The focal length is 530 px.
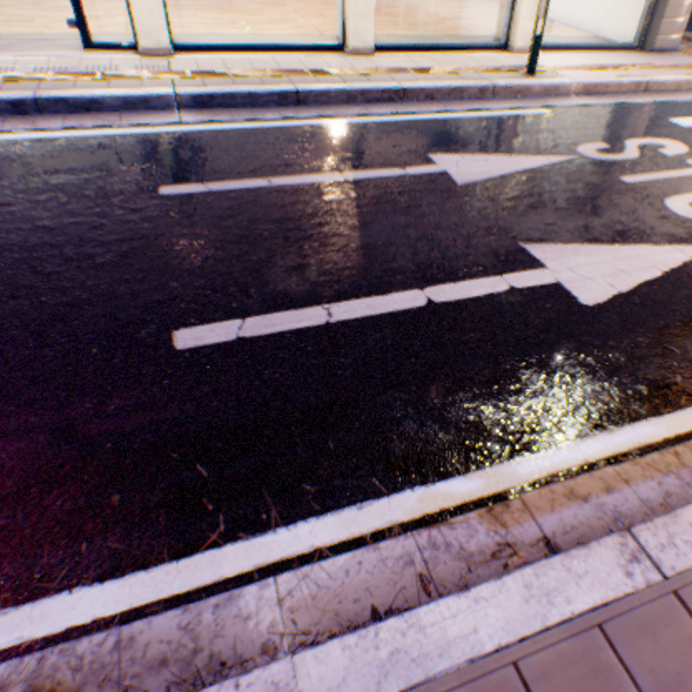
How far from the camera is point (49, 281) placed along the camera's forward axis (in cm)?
379

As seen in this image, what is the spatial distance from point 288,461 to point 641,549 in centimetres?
159

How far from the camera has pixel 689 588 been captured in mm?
1873

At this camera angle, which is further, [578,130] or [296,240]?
[578,130]

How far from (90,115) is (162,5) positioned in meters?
2.13

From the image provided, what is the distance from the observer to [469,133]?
6.24 metres

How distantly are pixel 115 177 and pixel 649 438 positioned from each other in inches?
190

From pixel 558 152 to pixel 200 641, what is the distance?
588cm

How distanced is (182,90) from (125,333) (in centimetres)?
424

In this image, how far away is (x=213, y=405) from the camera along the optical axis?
2922mm

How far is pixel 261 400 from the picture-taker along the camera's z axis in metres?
2.94

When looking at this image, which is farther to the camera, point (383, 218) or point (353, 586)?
point (383, 218)

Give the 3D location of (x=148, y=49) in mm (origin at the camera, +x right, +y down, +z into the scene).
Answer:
(-2574, -3977, 7440)

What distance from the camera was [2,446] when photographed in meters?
2.74

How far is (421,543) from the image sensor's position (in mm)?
2271

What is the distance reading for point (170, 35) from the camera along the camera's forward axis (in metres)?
7.59

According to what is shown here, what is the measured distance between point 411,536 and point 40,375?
2.18 metres

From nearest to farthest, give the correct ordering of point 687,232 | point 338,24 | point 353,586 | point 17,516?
point 353,586
point 17,516
point 687,232
point 338,24

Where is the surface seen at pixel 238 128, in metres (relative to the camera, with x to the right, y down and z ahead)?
(-1.16, -2.44, 6.12)

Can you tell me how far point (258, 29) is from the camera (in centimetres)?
933

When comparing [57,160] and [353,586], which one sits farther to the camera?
[57,160]

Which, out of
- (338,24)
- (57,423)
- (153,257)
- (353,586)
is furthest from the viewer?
(338,24)

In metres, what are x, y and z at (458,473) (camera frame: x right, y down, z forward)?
(0.56, 0.62, 2.55)
